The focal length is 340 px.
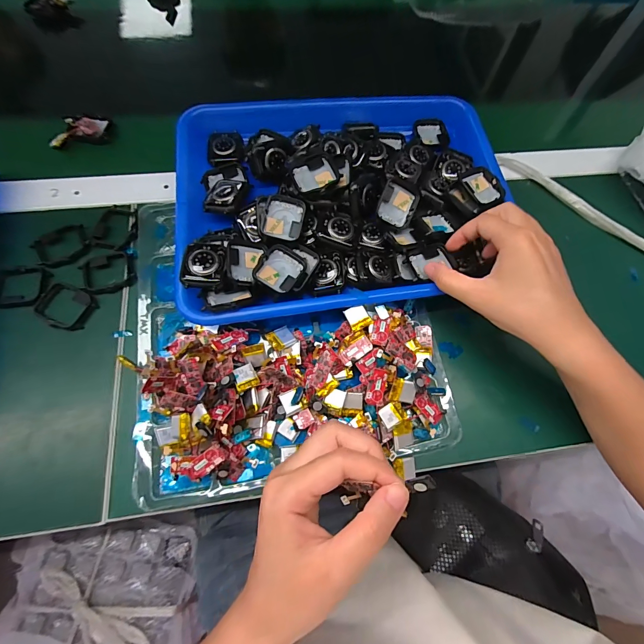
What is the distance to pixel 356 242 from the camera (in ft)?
1.056

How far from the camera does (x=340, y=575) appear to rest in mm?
176

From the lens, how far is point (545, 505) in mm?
543

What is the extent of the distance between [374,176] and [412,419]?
0.758 feet

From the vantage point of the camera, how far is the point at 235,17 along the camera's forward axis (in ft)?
2.865

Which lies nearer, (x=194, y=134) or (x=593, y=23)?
(x=194, y=134)

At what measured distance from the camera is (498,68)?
143.4cm

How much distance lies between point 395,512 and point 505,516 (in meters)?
0.247

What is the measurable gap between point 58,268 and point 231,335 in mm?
190

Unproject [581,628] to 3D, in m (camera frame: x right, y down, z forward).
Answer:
(0.186, 0.219, 0.240)

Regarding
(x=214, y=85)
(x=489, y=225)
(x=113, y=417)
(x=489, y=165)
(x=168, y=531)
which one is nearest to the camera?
(x=489, y=225)

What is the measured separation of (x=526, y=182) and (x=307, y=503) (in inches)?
15.96

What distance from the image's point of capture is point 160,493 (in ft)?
0.922

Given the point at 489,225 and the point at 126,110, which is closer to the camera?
the point at 489,225

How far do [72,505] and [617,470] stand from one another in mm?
431

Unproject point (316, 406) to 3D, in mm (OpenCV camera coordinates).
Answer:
(-3, 68, 281)

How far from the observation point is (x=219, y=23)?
0.879 meters

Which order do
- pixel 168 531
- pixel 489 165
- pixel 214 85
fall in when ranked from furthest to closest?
pixel 214 85 → pixel 168 531 → pixel 489 165

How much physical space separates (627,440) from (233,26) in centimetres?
116.8

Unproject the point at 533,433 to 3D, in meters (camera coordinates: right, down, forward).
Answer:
(0.191, 0.099, 0.297)

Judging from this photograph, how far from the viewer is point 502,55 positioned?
1381 mm

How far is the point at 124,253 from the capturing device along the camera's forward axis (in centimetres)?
34.3

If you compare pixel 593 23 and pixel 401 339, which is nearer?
pixel 401 339
